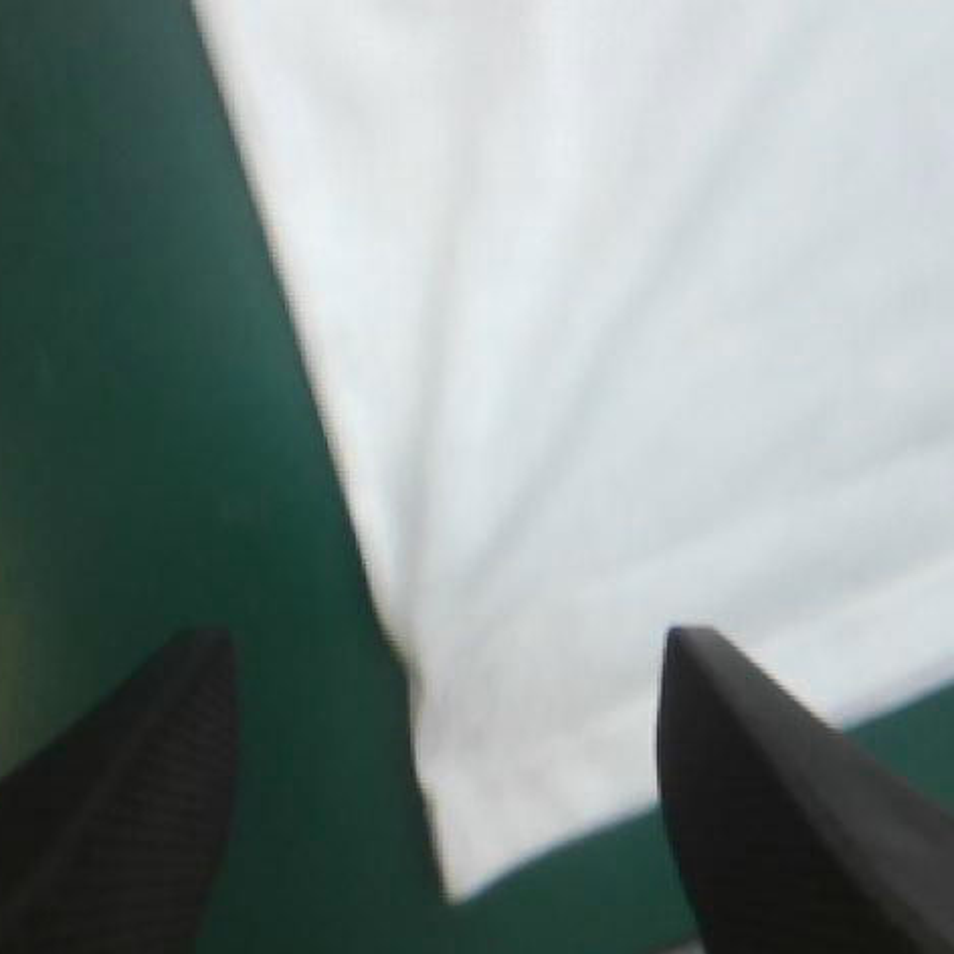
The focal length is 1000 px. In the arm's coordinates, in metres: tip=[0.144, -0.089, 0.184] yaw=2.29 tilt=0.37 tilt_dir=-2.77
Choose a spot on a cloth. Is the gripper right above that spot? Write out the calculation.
Cloth: pixel (694, 304)
Where the gripper would land: (392, 569)
Offset right in the picture: about 0.071 m
Offset up in the picture: about 0.058 m
Picture right, in the arm's axes = (cos(yaw), sin(yaw)) = (cos(2.29), sin(2.29)) = (-0.659, 0.752)
Picture up, in the arm's axes = (-sin(yaw), cos(yaw)) = (-0.752, -0.659)
Move = offset right * picture right + offset up * picture up = 0.071 * (-0.659, 0.752) + 0.058 * (-0.752, -0.659) = (-0.090, 0.015) m
Target = tip + move = (0.144, -0.089) + (-0.090, 0.015) = (0.054, -0.074) m
Length of the move = sqrt((-0.090)^2 + 0.015^2) = 0.091 m
Lined up (within 0.02 m)? 0.091 >= 0.02, so no
